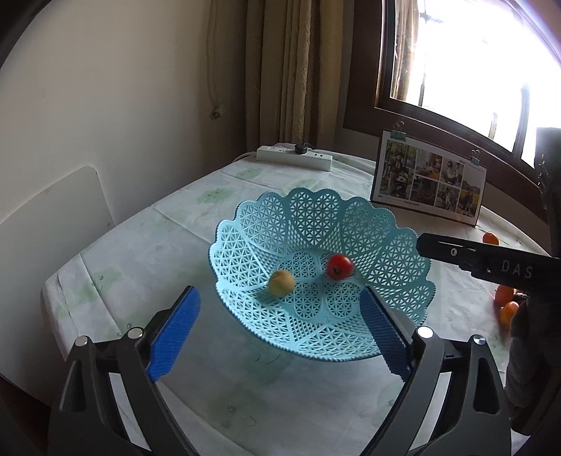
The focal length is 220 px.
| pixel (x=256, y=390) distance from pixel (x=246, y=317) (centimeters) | 6.3 |
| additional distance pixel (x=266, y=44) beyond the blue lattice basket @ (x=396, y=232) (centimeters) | 35.0 |
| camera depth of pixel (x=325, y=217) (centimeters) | 28.0 |
